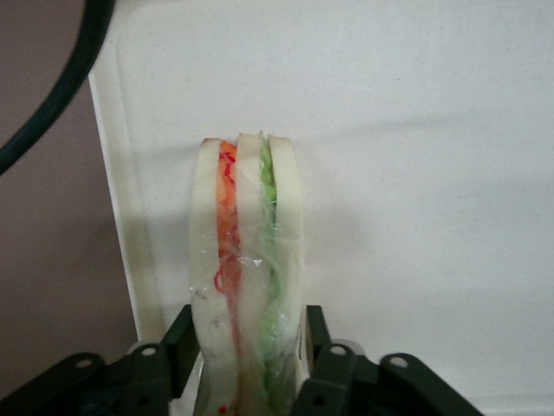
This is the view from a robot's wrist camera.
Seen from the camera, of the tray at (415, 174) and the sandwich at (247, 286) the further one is the tray.
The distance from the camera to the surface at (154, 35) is 17 cm.
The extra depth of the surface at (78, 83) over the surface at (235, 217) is 5 cm.
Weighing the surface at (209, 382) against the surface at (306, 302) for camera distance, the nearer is the surface at (209, 382).
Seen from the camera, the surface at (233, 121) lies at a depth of 18 cm.
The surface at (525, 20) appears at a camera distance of 17 cm.
